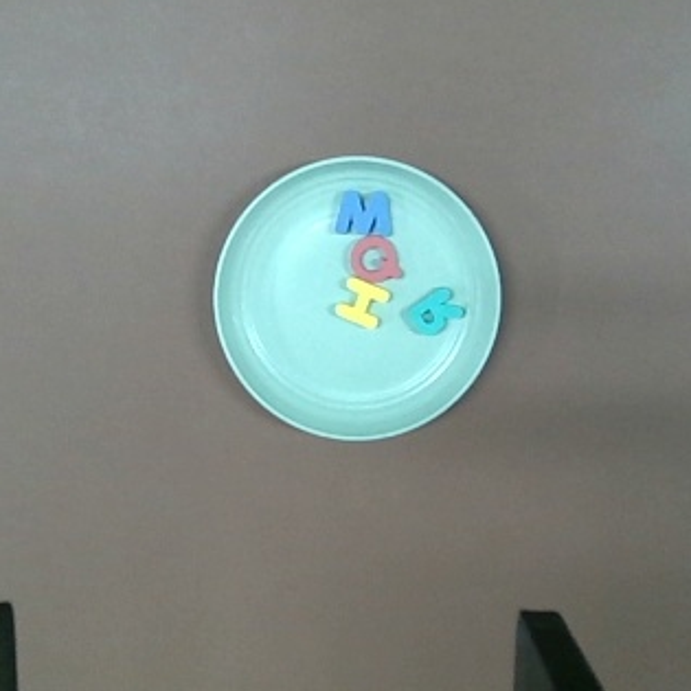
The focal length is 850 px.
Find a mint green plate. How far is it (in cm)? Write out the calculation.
Position in the image: (336, 378)
Edge pixels: (213, 298), (499, 298)
Apparent span = 499 - 213 = 286 px
True span ≈ 19.9 cm
Distance from the camera = focal length * true span / apparent span = 850 * 19.9 / 286 = 59.1 cm
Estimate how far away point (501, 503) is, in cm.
64.4
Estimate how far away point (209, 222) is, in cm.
61.1
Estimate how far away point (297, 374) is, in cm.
62.4
